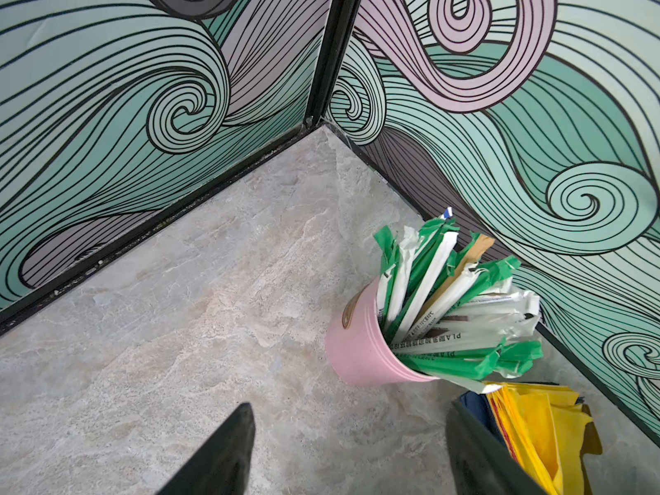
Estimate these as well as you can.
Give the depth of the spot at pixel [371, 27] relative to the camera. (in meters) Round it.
It's about 0.43m away.
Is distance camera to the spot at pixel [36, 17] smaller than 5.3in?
no
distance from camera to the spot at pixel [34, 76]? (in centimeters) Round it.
Estimated at 23cm.
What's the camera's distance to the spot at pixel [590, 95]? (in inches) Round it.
Looks like 12in.
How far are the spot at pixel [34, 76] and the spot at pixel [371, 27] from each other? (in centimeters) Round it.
40cm or so.
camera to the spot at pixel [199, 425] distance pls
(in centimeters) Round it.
About 30cm.
